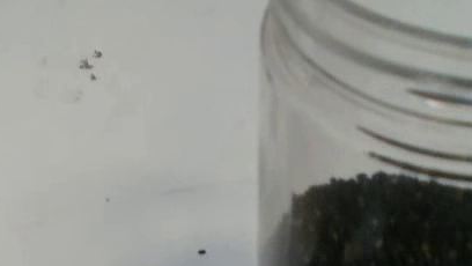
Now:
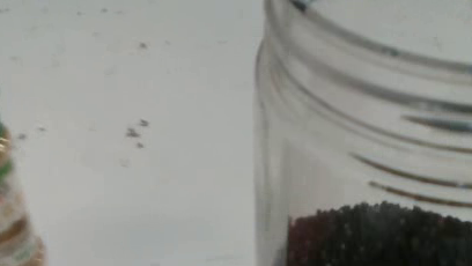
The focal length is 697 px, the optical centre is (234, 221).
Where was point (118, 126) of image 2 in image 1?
[70, 58]
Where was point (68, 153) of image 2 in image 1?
[16, 87]
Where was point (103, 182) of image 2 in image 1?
[54, 117]
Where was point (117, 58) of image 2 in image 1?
out of view
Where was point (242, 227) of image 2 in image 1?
[202, 161]
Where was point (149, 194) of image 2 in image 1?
[103, 129]
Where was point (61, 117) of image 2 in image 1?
[8, 50]
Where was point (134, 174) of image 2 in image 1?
[87, 108]
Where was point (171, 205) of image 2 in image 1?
[127, 140]
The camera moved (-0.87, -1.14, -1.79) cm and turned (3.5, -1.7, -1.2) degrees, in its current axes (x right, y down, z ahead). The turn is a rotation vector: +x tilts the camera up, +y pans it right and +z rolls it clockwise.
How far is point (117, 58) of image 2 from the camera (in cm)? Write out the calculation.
In image 1: out of view, so can't triangulate
Estimated depth ≈ 45.9 cm
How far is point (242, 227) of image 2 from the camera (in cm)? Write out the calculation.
In image 1: (202, 161)
Lens distortion: small
With the camera's turn undone = (202, 161) rotated by (-3.5, 1.7, 1.2) degrees = (224, 203)
Shift in y = 203 − 227 = -24 px
Pixels from centre = 203 − 221 = -18 px
Depth = (focal length × move down − pixels from centre × move ahead) / shift = (697 × (-1.14) − (-18) × (-1.79)) / (-24) = (-794.58 − 32.22) / (-24) = -826.8 / (-24) = 34.4 cm
